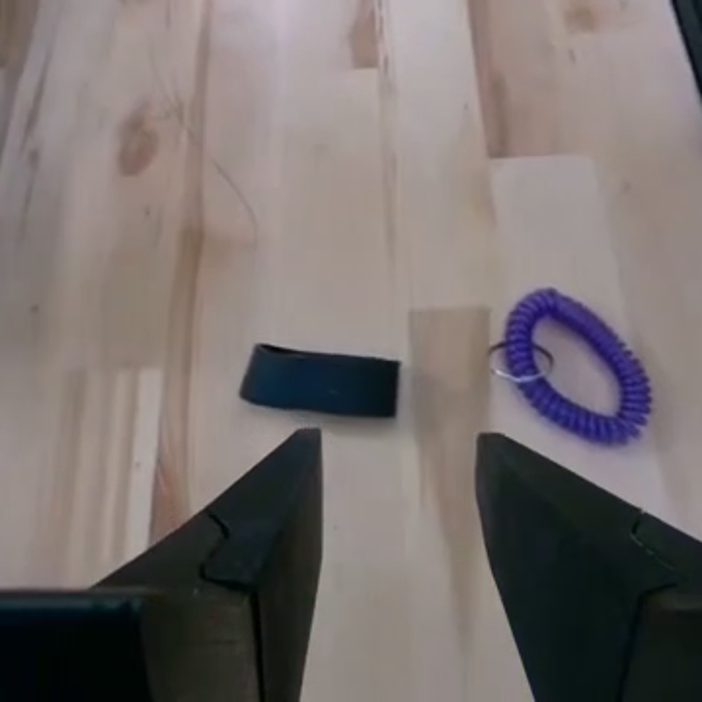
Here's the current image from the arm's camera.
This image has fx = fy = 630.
Prompt: If a curtain were drawn across the photo starting from the left edge, would the purple coil be hidden before the centre is?
Response: no

Prompt: As a diptych made by cutting this image in two, which panel omits the purple coil, right or left?
Response: left

